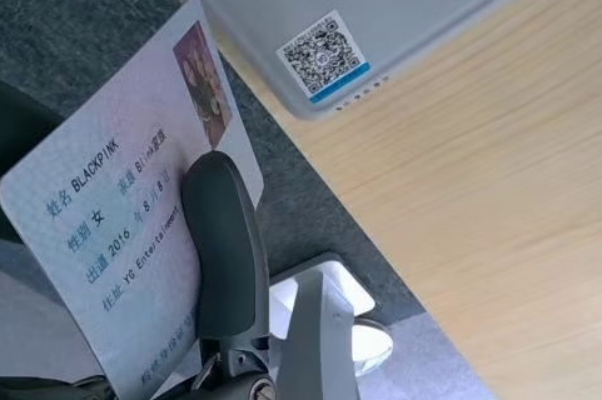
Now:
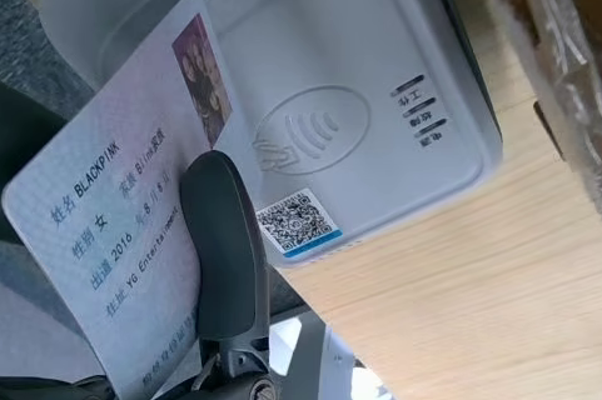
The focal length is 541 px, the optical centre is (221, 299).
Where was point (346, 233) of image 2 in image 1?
[374, 66]
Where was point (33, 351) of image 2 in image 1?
[30, 335]
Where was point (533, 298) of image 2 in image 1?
[553, 161]
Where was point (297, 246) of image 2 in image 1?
[324, 88]
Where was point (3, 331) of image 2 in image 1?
out of view
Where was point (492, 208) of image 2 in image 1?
[512, 53]
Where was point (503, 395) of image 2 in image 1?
[522, 282]
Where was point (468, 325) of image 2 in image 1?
[488, 200]
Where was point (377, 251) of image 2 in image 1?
[396, 116]
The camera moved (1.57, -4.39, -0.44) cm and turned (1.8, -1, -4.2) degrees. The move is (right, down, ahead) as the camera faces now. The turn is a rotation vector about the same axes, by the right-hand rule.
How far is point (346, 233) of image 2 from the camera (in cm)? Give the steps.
In image 1: (374, 66)
Lens distortion: small
With the camera's turn undone = (374, 66) rotated by (-1.8, 1, 4.2) degrees = (398, 97)
Parallax in y = 97 - 233 = -136 px
Pixels from centre = 97 - 299 = -202 px
Depth = (focal length · move down - pixels from centre · move ahead) / parallax = (541 · (-4.39) - (-202) · (-0.44)) / (-136) = (-2374.99 - 88.88) / (-136) = -2463.87 / (-136) = 18.1 cm
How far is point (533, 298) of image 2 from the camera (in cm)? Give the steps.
In image 1: (553, 161)
Lens distortion: small
With the camera's turn undone = (553, 161) rotated by (-1.8, 1, 4.2) degrees = (572, 203)
Parallax in y = 203 - 298 = -95 px
Pixels from centre = 203 - 299 = -96 px
Depth = (focal length · move down - pixels from centre · move ahead) / parallax = (541 · (-4.39) - (-96) · (-0.44)) / (-95) = (-2374.99 - 42.24) / (-95) = -2417.23 / (-95) = 25.4 cm
